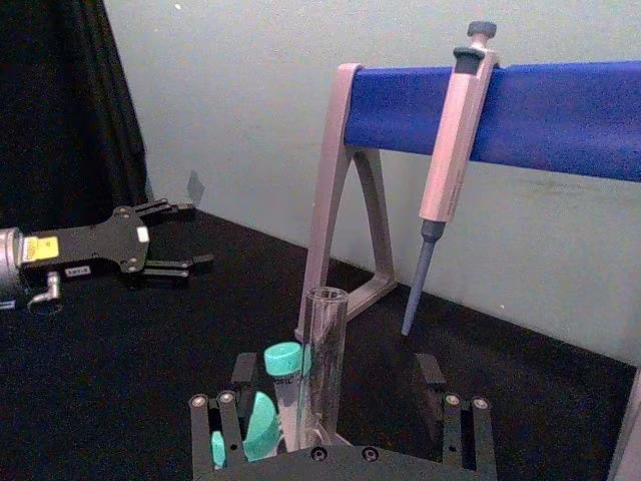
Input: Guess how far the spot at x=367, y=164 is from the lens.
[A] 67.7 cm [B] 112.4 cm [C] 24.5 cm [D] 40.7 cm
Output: [D] 40.7 cm
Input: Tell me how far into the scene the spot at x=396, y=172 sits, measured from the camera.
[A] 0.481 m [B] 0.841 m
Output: [A] 0.481 m
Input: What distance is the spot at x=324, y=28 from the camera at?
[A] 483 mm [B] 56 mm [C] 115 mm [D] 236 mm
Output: [A] 483 mm
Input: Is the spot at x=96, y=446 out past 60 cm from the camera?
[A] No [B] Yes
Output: [A] No
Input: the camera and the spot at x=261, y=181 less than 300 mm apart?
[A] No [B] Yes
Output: [A] No
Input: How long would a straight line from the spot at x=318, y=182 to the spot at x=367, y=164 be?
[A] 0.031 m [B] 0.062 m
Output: [B] 0.062 m
